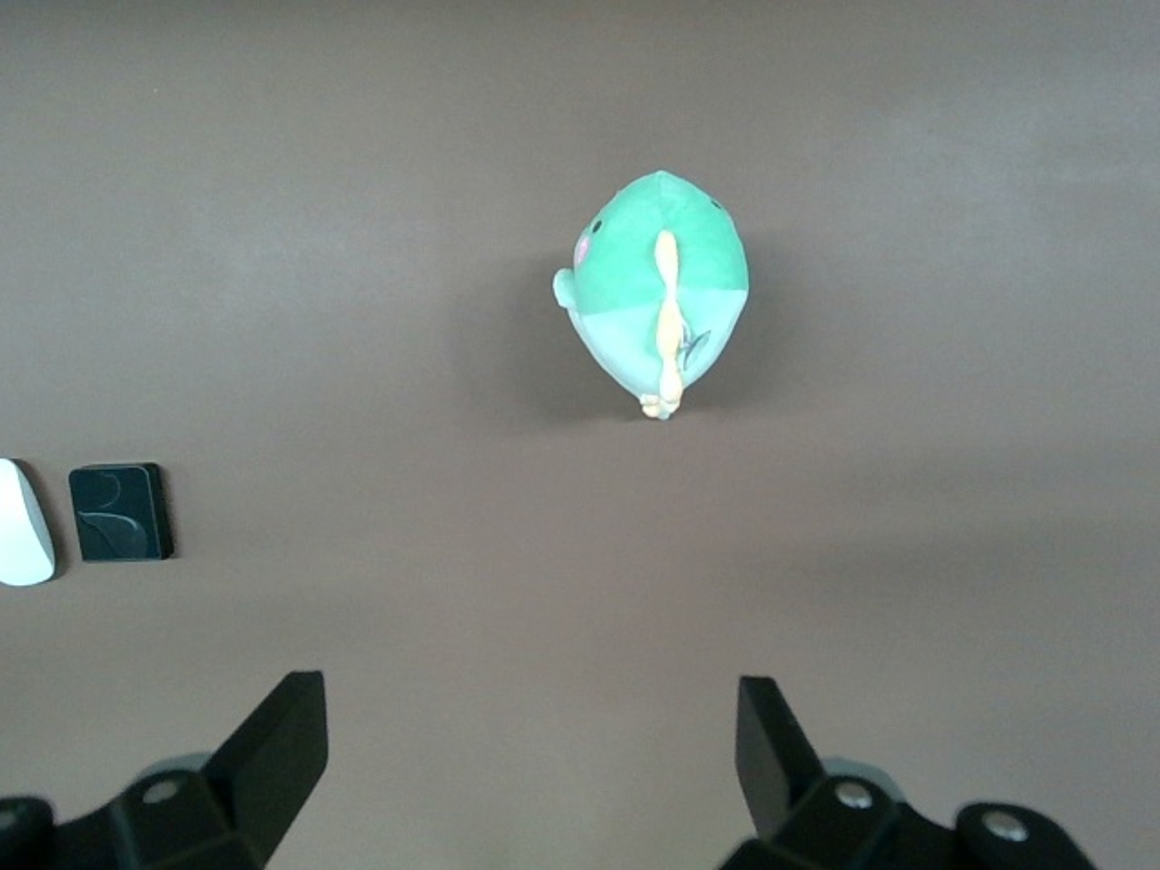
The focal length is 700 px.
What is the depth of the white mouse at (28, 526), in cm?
62.5
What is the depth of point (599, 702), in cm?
61.5
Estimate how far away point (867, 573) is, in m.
0.587
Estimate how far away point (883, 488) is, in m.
0.575
